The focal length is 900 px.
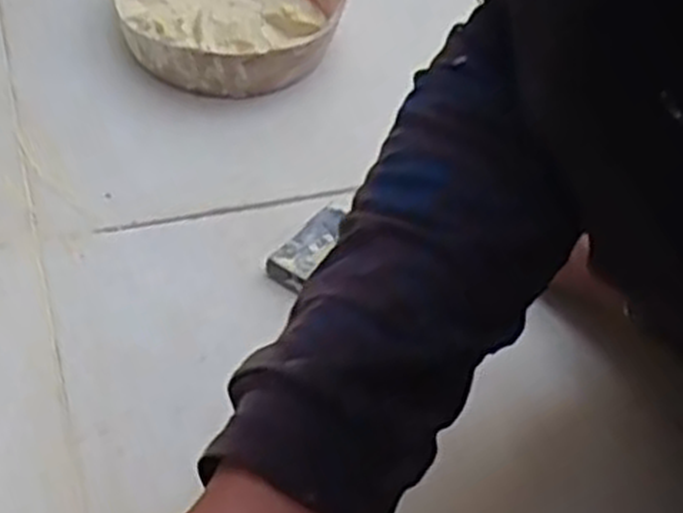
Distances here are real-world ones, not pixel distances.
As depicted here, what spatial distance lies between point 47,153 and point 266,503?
420mm

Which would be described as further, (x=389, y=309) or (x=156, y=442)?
(x=156, y=442)

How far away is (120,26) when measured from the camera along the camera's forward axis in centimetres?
69.5

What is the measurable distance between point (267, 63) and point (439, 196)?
1.117 ft

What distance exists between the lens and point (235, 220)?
23.69 inches

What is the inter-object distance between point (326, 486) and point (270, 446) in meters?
0.023

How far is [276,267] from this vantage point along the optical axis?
56.5 centimetres

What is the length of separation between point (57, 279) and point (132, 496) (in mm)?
158

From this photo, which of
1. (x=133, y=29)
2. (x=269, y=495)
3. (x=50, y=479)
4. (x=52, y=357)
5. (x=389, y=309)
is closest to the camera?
(x=269, y=495)

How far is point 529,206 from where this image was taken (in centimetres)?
37.6

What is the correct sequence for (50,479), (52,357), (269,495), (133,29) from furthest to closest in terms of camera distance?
(133,29), (52,357), (50,479), (269,495)

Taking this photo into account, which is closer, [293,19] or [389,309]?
[389,309]

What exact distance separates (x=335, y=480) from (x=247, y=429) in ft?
0.111

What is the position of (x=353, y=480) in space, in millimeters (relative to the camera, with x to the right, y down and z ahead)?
(4, 76, 305)

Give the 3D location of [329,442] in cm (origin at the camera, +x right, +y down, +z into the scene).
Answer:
(-0.4, 6.2, 30.0)

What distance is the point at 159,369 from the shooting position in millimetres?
522

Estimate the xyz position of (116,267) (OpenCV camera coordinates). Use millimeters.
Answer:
(-144, 7, 568)

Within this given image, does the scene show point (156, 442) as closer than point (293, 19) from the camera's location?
Yes

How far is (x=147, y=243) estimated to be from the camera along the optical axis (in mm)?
582

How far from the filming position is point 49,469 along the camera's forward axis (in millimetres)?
469

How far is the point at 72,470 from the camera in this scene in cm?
47.2

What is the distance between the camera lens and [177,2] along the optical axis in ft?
2.374

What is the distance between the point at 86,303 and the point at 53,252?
0.156ft
